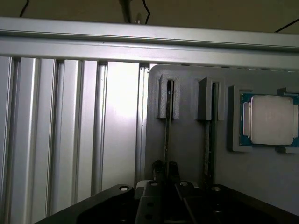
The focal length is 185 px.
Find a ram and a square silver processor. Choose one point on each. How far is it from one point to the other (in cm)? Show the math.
Ram: at (167, 131), depth: about 16.4 cm
Square silver processor: at (271, 120), depth: about 15.7 cm
Offset across the image: about 9.0 cm
Depth offset = 16.4 - 15.7 = 0.7 cm
Distance = sqrt(offset across the image^2 + depth offset^2) = sqrt(9.0^2 + 0.7^2) = 9.0 cm
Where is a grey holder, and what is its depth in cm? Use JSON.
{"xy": [187, 144], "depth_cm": 16.8}
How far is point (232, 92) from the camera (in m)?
0.163
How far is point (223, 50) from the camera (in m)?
0.181
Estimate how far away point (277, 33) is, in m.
0.181
